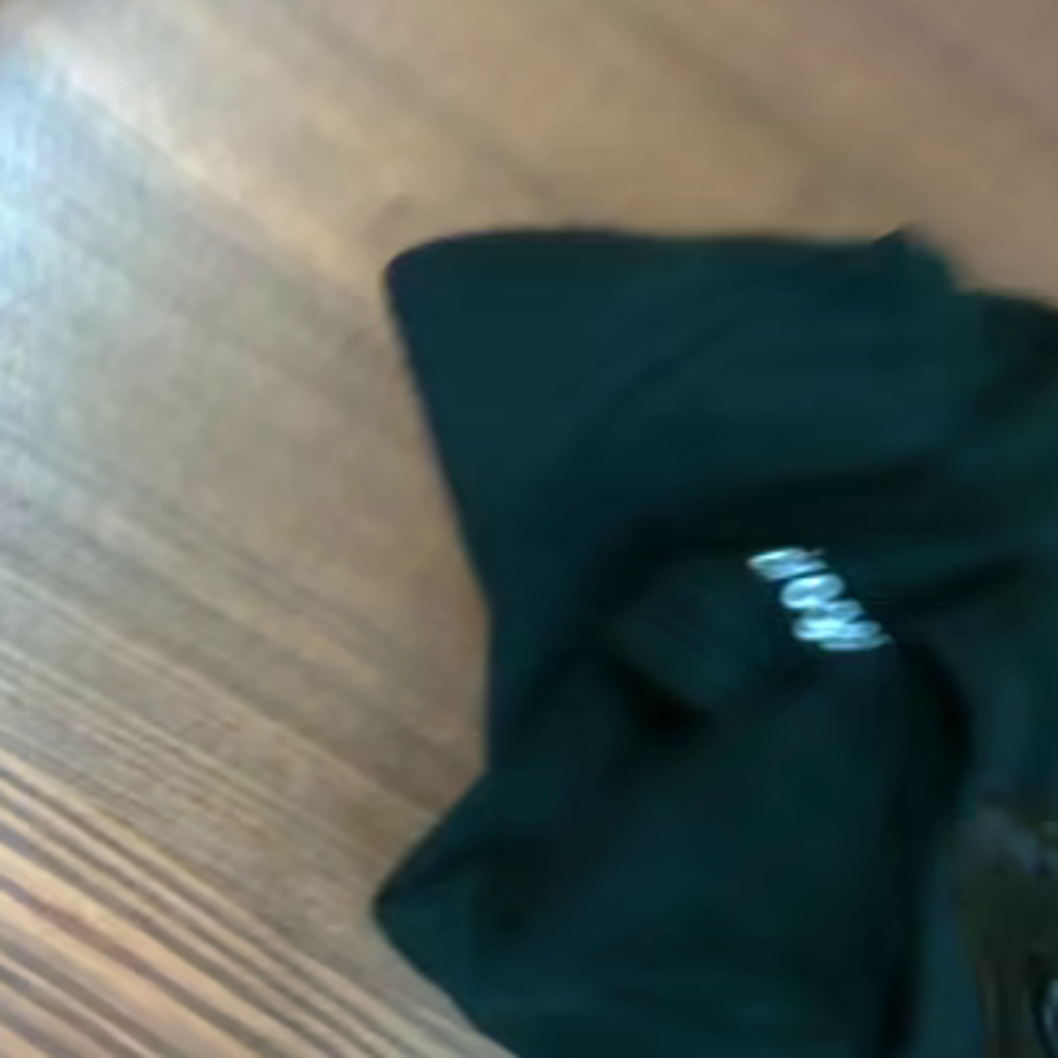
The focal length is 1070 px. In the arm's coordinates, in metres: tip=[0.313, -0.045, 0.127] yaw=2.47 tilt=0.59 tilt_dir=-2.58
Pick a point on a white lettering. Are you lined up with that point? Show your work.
White lettering: pixel (816, 599)
Where the gripper would land: (306, 682)
Offset right in the picture ~ 0.119 m
Offset up in the picture ~ 0.019 m
Picture right, in the arm's axes = (cos(yaw), sin(yaw)) = (cos(2.47), sin(2.47)) = (-0.783, 0.622)
Picture up, in the arm's axes = (-sin(yaw), cos(yaw)) = (-0.622, -0.783)
Move = offset right * picture right + offset up * picture up = 0.119 * (-0.783, 0.622) + 0.019 * (-0.622, -0.783) = (-0.105, 0.059) m
Target = tip + move = (0.313, -0.045) + (-0.105, 0.059) = (0.208, 0.014) m
Distance to move = sqrt((-0.105)**2 + 0.059**2) = 0.120 m
Lined up (within 0.02 m)? 0.120 >= 0.02, so no
